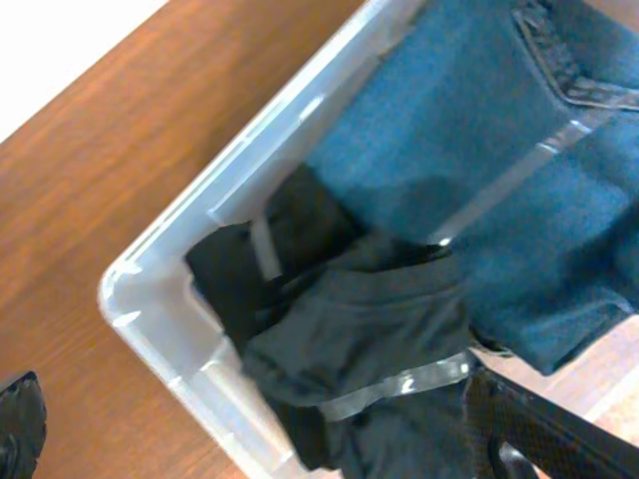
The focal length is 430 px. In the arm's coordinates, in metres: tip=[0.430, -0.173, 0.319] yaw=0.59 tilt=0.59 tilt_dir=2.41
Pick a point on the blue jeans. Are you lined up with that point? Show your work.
Blue jeans: at (502, 65)
Spot straight below the gripper: (301, 328)
Offset right in the image: about 0.128 m
Offset up in the image: about 0.167 m
Image right, in the arm's axes = (cos(yaw), sin(yaw)) = (cos(0.59), sin(0.59)) = (0.831, 0.556)
Image up, in the arm's axes = (-sin(yaw), cos(yaw)) = (-0.556, 0.831)
Move = offset right * image right + offset up * image up = 0.128 * (0.831, 0.556) + 0.167 * (-0.556, 0.831) = (0.014, 0.210) m
Target = tip + move = (0.430, -0.173) + (0.014, 0.210) = (0.444, 0.037) m
Length of the move = sqrt(0.014^2 + 0.210^2) = 0.210 m
Lined up (within 0.02 m)? 0.210 >= 0.02, so no
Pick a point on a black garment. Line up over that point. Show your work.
Black garment: at (313, 230)
Spot straight below the gripper: (301, 328)
Offset right in the image: about 0.006 m
Offset up in the image: about 0.066 m
Image right, in the arm's axes = (cos(yaw), sin(yaw)) = (cos(0.59), sin(0.59)) = (0.831, 0.556)
Image up, in the arm's axes = (-sin(yaw), cos(yaw)) = (-0.556, 0.831)
Move = offset right * image right + offset up * image up = 0.006 * (0.831, 0.556) + 0.066 * (-0.556, 0.831) = (-0.032, 0.058) m
Target = tip + move = (0.430, -0.173) + (-0.032, 0.058) = (0.398, -0.115) m
Length of the move = sqrt((-0.032)^2 + 0.058^2) = 0.066 m
Already lined up (within 0.02 m)? 0.066 >= 0.02, so no
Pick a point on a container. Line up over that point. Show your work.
Container: at (156, 313)
Spot straight below the gripper: (301, 328)
Offset right in the image: about -0.119 m
Offset up in the image: about 0.004 m
Image right, in the arm's axes = (cos(yaw), sin(yaw)) = (cos(0.59), sin(0.59)) = (0.831, 0.556)
Image up, in the arm's axes = (-sin(yaw), cos(yaw)) = (-0.556, 0.831)
Move = offset right * image right + offset up * image up = -0.119 * (0.831, 0.556) + 0.004 * (-0.556, 0.831) = (-0.101, -0.063) m
Target = tip + move = (0.430, -0.173) + (-0.101, -0.063) = (0.329, -0.236) m
Length of the move = sqrt((-0.101)^2 + (-0.063)^2) = 0.119 m
Already lined up (within 0.02 m)? 0.119 >= 0.02, so no
